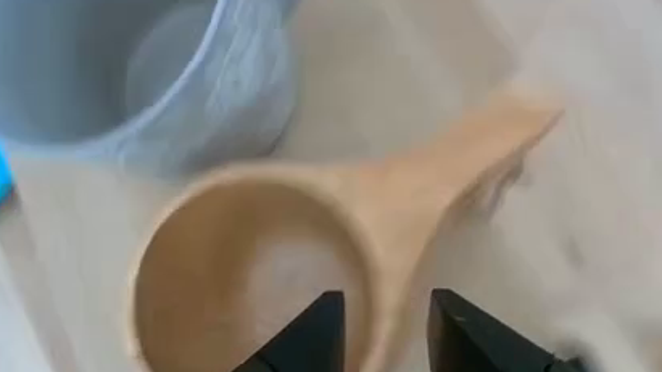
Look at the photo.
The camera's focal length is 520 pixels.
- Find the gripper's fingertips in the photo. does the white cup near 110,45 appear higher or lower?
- The white cup near 110,45 is higher in the photo.
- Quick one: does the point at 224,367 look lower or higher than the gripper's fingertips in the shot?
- The point at 224,367 is lower in the shot.
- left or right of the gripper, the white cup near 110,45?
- I'm going with left.
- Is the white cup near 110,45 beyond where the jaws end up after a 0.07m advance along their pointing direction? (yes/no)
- Yes
